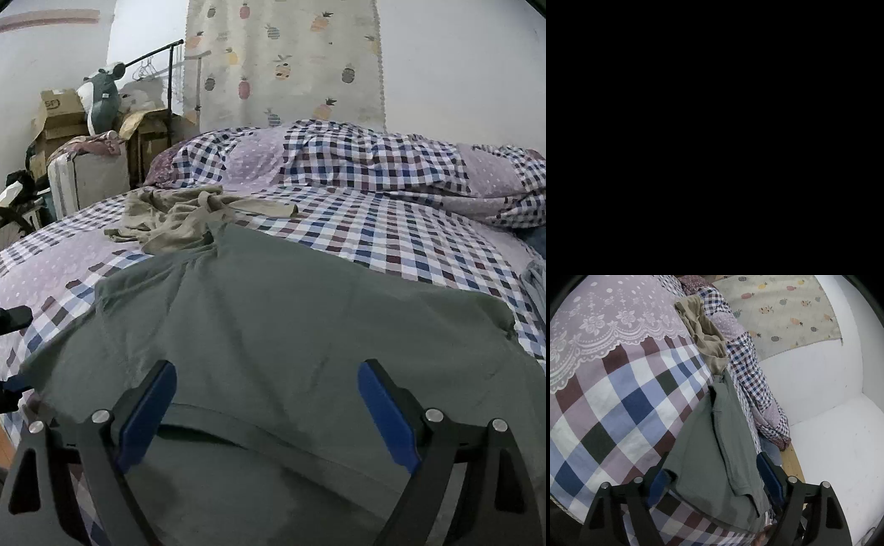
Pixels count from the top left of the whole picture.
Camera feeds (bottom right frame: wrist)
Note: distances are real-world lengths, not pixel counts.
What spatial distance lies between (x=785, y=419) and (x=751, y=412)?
21.59 inches

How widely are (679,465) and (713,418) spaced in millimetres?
101

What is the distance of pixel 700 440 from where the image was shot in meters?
0.158

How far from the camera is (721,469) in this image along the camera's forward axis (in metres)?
0.181

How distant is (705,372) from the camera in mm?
231

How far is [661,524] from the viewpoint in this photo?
94 mm

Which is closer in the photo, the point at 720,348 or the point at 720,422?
the point at 720,422

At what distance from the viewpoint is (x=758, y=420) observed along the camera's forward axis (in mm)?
1125

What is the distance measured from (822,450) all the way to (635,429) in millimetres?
1767

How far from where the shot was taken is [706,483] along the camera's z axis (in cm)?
14.6

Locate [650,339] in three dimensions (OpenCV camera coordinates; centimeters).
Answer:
(-7.2, -9.1, 11.1)

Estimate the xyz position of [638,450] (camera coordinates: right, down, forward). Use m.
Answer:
(-0.065, 0.026, 0.093)

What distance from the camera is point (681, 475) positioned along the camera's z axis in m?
0.119

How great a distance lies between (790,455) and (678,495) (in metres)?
1.551

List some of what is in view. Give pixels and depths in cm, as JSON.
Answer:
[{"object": "long ridge", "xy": [721, 441], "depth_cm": 18.7}]

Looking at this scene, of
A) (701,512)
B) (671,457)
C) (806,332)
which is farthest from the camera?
(806,332)

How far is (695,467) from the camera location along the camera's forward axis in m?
0.138

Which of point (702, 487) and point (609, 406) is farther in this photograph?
point (702, 487)
